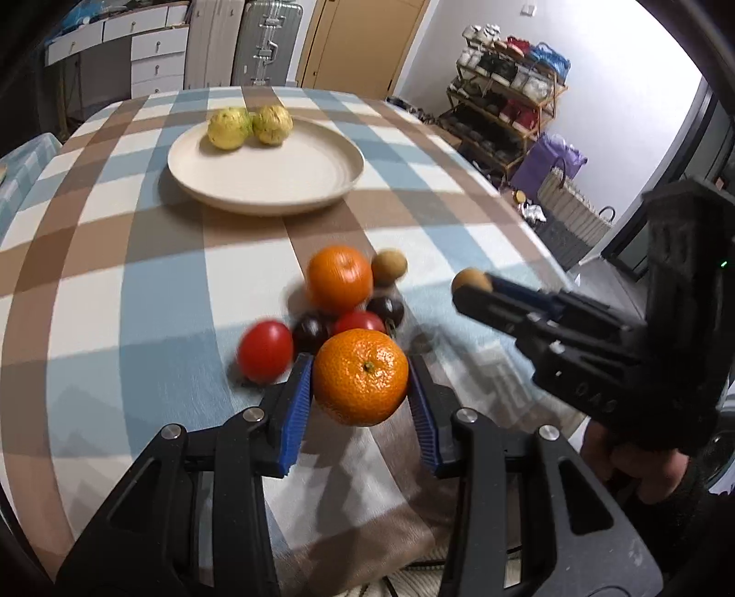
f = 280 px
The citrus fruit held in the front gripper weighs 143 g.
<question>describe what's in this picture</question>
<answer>A gripper holds an orange citrus fruit over a table with a checked cloth, with more fruit and a plate on it, and a second gripper on the right holds a small round brown item.</answer>
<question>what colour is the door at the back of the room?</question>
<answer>Light brown</answer>
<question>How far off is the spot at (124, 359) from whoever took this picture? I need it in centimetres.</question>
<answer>I'd estimate 11.8 cm.</answer>
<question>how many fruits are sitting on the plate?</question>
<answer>Two</answer>
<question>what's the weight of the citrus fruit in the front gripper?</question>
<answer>143 g</answer>
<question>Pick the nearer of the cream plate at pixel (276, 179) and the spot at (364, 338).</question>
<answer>Pretty sure it's the spot at (364, 338).</answer>
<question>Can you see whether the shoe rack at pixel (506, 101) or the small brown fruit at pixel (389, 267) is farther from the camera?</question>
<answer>the shoe rack</answer>
